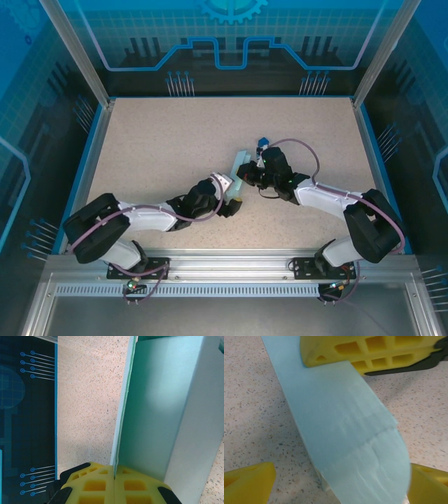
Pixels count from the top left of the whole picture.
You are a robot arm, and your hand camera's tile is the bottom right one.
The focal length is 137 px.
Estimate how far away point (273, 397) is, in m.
0.205
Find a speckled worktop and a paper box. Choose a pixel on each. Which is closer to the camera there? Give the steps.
Speckled worktop: pixel (252, 423), depth ~ 18.0 cm
Paper box: pixel (339, 423), depth ~ 6.3 cm
Compare the depths: 6.3 < 18.0
Answer: paper box
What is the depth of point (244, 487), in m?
0.065
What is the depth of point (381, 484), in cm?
5.8
